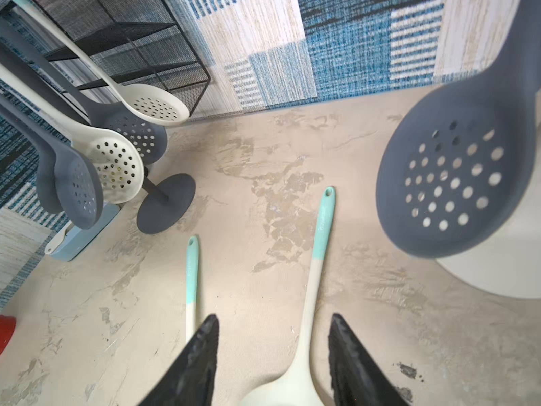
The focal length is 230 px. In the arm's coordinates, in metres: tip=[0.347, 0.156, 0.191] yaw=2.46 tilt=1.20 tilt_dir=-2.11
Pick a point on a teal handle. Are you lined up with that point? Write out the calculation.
Teal handle: at (328, 200)
Where the gripper would land, going straight down: (341, 378)
Offset right in the image: about 0.020 m (measured parallel to the ground, though from here the point appears left of the landing spot)
Offset up in the image: about 0.188 m
Image right, in the arm's axes = (cos(yaw), sin(yaw)) = (cos(2.46), sin(2.46)) = (-0.777, 0.630)
Image up, in the arm's axes = (-sin(yaw), cos(yaw)) = (-0.630, -0.777)
Move = offset right * image right + offset up * image up = 0.020 * (-0.777, 0.630) + 0.188 * (-0.630, -0.777) = (-0.134, -0.133) m
Target = tip + move = (0.347, 0.156) + (-0.134, -0.133) = (0.213, 0.023) m
Length of the move = sqrt((-0.134)^2 + (-0.133)^2) = 0.189 m
Lined up (within 0.02 m)? 0.189 >= 0.02, so no
